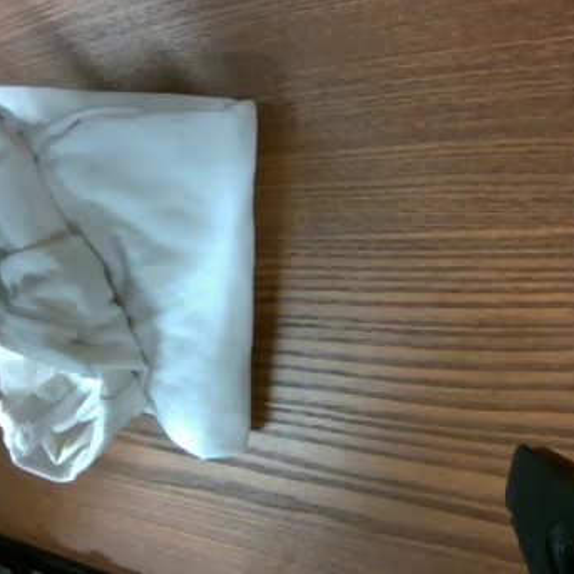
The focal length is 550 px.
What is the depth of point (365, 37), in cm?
21.0
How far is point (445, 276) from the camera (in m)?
0.219
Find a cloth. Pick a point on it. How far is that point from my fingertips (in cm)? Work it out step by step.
Where the fingertips would meet: pixel (257, 471), depth ≈ 9.5 cm
Cloth: pixel (99, 181), depth ≈ 23.4 cm
Forward = object depth - fingertip depth = 23.4 - 9.5 = 13.9 cm
Right of the fingertips ≈ -6.9 cm
Down from the fingertips ≈ -7.4 cm
Distance = sqrt(forward^2 + right^2 + down^2) = sqrt(13.9^2 + (-6.9)^2 + (-7.4)^2) = 17.2 cm
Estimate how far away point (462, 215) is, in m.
0.210
